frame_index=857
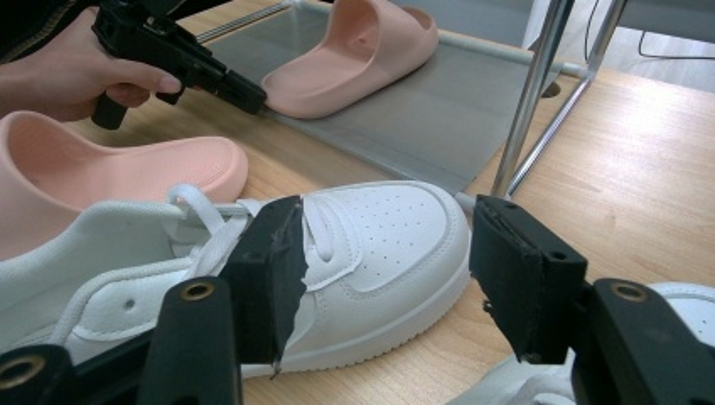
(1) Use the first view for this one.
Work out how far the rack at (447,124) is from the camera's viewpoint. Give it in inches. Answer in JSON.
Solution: {"answer_in": 14}
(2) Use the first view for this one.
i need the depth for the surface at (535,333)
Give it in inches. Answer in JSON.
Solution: {"answer_in": 3}
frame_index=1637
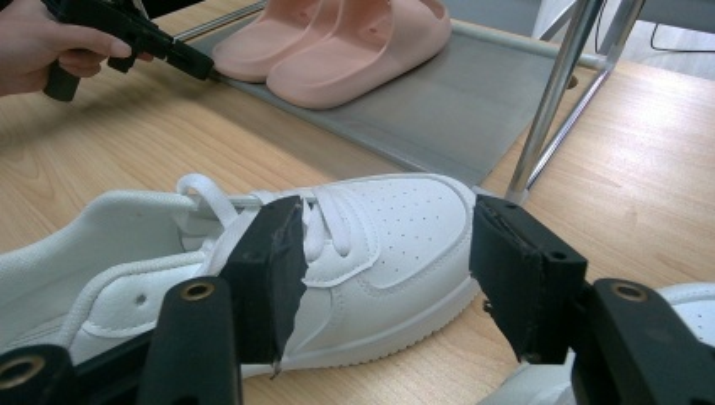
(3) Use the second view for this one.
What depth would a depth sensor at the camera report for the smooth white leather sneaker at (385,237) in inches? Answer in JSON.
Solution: {"answer_in": 7}
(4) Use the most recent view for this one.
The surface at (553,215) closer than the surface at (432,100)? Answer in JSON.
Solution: {"answer": true}
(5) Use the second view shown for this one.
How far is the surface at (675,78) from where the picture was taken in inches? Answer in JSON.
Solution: {"answer_in": 15}
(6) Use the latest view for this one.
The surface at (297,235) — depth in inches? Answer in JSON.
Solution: {"answer_in": 4}
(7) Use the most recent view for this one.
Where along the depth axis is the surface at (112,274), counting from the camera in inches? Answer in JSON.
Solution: {"answer_in": 5}
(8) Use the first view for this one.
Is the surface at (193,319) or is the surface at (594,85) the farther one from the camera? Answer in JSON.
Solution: {"answer": "surface at (594,85)"}
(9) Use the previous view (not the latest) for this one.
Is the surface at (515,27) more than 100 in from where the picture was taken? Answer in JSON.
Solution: {"answer": false}
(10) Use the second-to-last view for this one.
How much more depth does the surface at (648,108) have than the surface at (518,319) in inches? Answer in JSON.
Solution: {"answer_in": 11}
